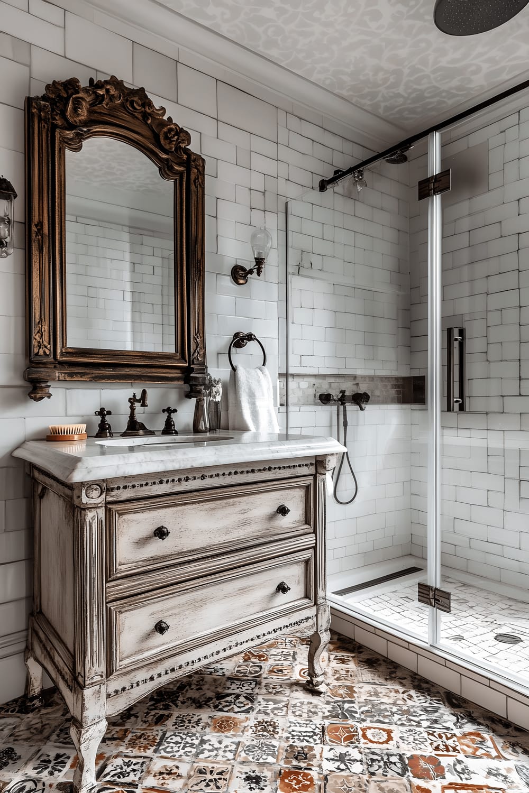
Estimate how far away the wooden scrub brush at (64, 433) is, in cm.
163.0
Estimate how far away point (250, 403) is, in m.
2.160
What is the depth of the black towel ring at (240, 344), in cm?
229.7
